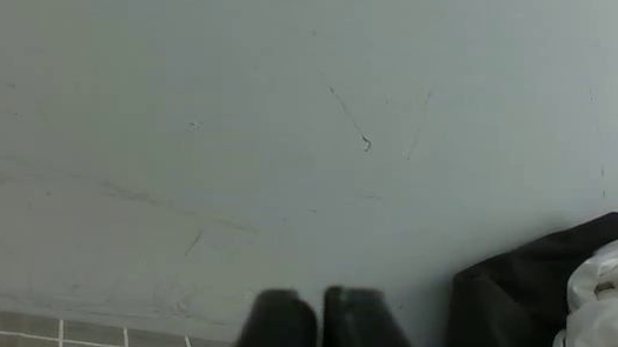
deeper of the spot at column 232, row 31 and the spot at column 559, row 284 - The spot at column 559, row 284
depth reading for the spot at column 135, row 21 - 29 in
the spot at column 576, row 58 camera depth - 32 in
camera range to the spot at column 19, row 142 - 30 in
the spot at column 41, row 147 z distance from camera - 30 in
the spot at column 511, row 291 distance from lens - 34 in
